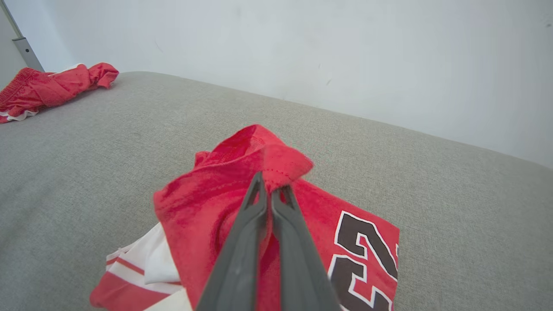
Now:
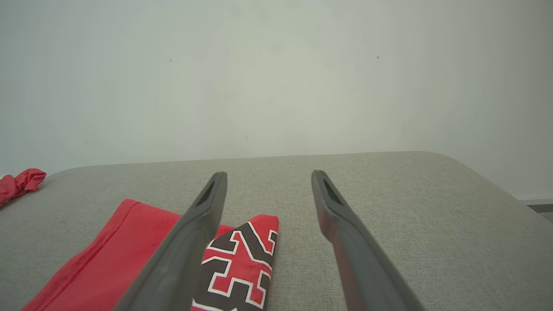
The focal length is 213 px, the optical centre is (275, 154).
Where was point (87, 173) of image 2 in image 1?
[158, 82]
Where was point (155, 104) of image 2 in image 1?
[236, 18]
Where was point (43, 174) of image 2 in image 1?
[115, 72]
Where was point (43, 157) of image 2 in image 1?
[113, 51]
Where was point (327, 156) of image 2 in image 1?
[434, 139]
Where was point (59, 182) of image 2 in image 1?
[131, 85]
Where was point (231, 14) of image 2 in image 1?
out of view
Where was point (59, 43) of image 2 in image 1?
out of view
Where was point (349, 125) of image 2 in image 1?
[461, 103]
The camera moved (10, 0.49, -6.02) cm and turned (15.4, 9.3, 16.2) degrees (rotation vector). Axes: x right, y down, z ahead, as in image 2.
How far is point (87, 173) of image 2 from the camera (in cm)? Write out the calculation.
Match in image 1: (158, 82)
Lens distortion: too large to triangulate
Estimated depth: about 50.9 cm
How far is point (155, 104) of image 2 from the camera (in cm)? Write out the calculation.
Match in image 1: (236, 18)
Lens distortion: small
Without the rotation = (236, 18) rotated by (-15.4, -9.3, -16.2) degrees = (179, 102)
Parallax in x = 179 - 155 = 24 px
Pixels from centre = 179 - 275 = -96 px
Depth = (focal length * move right - pixels from centre * move ahead) / parallax = (213 * 10 - (-96) * (-6.02)) / 24 = (2130 - 577.92) / 24 = 1552.08 / 24 = 64.7 cm
